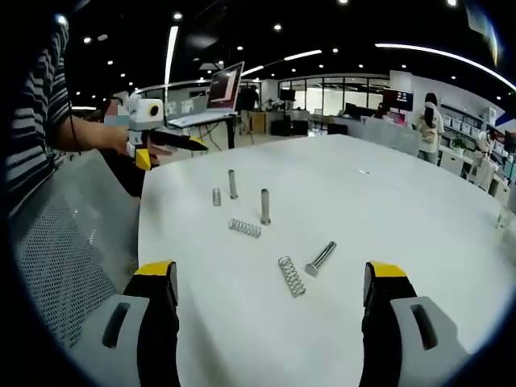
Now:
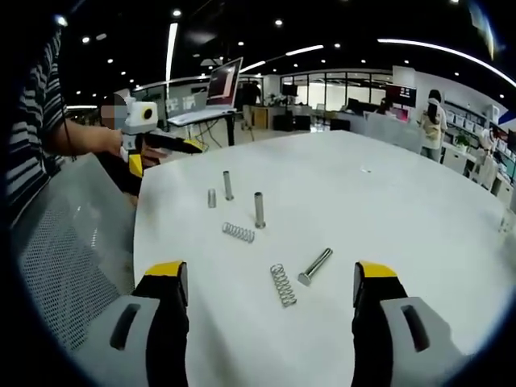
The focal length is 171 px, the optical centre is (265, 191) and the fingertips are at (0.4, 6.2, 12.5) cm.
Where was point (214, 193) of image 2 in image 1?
[218, 192]
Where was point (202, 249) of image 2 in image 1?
[207, 245]
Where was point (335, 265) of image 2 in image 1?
[339, 257]
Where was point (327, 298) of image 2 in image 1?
[333, 288]
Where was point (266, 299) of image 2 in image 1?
[272, 292]
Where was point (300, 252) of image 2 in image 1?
[305, 246]
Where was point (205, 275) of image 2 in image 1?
[212, 269]
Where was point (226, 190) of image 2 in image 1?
[231, 189]
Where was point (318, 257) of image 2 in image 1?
[324, 250]
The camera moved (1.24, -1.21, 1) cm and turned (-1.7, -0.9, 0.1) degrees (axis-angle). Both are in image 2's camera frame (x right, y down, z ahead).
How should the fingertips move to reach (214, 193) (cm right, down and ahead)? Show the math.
Same point in image 1: (218, 192)
Lens distortion: small
Without the rotation = (218, 192) rotated by (1.7, 0.9, -0.1) degrees = (221, 187)
Disparity in x = 221 - 214 = 7 px, too small to triangulate
Depth ~ 34.3 cm
Right of the camera ~ -10.6 cm
Down from the camera ~ 0.4 cm
Offset = (right, down, depth) - fingertips = (-10.6, 0.4, 34.3) - (0.4, 6.2, 12.5) = (-11.0, -5.8, 21.8) cm
Between the fingers? no
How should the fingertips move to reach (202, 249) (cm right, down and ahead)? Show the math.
Same point in image 1: (207, 245)
Lens distortion: too large to triangulate
Depth ~ 22.1 cm
Right of the camera ~ -8.8 cm
Down from the camera ~ 8.2 cm
Offset = (right, down, depth) - fingertips = (-8.8, 8.2, 22.1) - (0.4, 6.2, 12.5) = (-9.2, 2.0, 9.6) cm
Between the fingers? no
